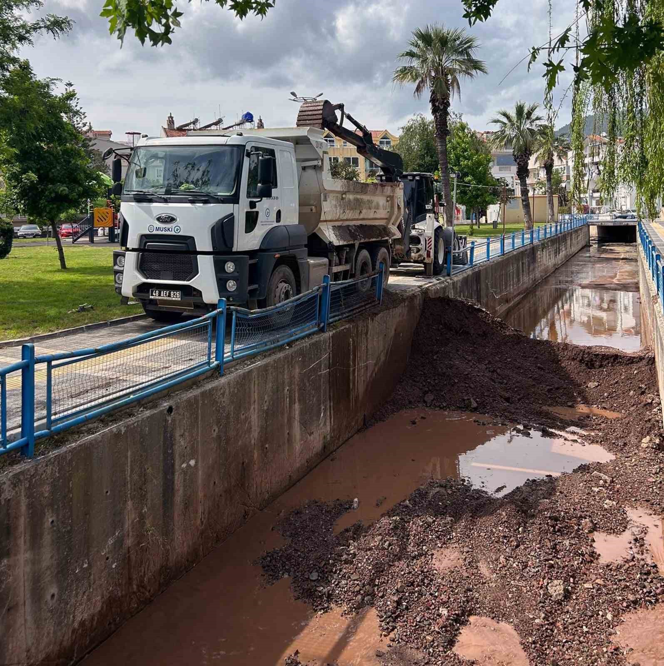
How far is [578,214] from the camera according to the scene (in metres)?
51.9

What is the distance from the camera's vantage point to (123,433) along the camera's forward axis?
230 inches

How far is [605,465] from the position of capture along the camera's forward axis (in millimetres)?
9273

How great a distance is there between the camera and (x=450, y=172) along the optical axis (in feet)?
160

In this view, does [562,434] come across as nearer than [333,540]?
No

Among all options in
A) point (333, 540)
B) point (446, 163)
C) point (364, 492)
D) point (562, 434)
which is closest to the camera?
point (333, 540)

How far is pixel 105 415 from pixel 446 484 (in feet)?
15.4

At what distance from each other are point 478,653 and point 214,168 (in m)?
6.79

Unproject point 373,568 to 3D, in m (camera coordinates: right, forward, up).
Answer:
(0.41, 6.79, -2.37)

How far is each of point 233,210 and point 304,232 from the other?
76.6 inches

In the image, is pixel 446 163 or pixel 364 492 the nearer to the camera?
pixel 364 492

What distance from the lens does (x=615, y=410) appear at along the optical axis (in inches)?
465

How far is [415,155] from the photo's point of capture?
53.6 meters

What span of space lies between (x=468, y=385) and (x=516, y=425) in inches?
56.0

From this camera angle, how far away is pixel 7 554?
15.3 feet

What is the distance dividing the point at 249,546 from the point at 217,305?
2878mm

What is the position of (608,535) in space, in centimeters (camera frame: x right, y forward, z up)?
(301, 739, -221)

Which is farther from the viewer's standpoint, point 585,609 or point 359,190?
point 359,190

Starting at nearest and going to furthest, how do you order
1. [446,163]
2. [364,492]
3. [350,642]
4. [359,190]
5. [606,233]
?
[350,642] < [364,492] < [359,190] < [446,163] < [606,233]

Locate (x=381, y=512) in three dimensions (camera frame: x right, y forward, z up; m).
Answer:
(0.60, 8.26, -2.19)

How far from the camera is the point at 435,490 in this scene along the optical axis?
8.63 meters

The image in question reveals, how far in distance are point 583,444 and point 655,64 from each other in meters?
5.60

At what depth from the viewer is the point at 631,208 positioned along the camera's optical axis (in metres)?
12.0
